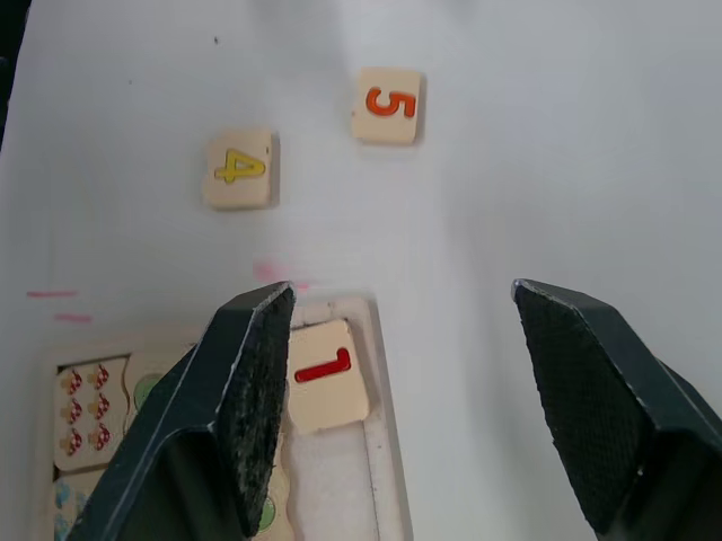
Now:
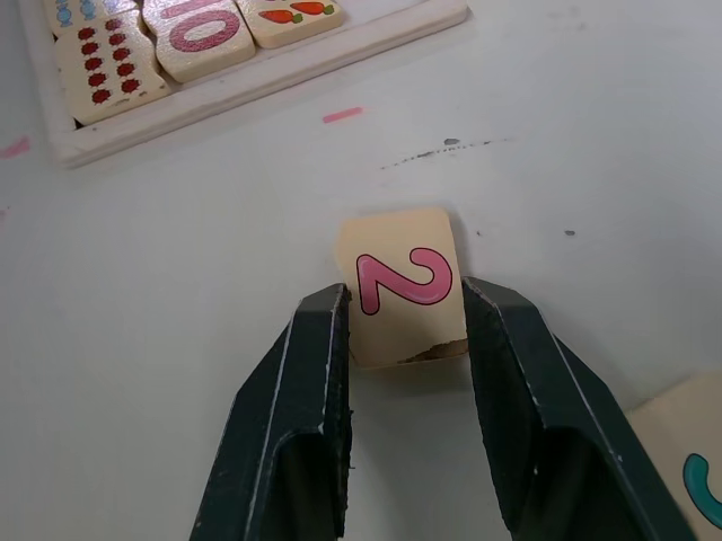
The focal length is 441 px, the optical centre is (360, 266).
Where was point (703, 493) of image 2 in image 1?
out of view
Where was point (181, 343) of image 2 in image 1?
out of view
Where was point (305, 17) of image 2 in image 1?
out of view
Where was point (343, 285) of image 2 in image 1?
on the gripper
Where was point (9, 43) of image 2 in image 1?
out of view
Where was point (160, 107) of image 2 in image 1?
out of view
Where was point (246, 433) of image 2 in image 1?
on the gripper
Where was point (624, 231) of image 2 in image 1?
out of view
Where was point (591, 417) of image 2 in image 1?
on the gripper
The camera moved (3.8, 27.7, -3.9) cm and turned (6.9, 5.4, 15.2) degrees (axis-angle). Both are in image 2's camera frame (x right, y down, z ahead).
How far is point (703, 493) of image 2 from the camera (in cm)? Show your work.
Same point in image 1: out of view, so can't triangulate
Estimated depth ≈ 8.2 cm
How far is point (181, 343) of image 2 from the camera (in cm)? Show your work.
Same point in image 1: out of view, so can't triangulate
Estimated depth ≈ 10.0 cm
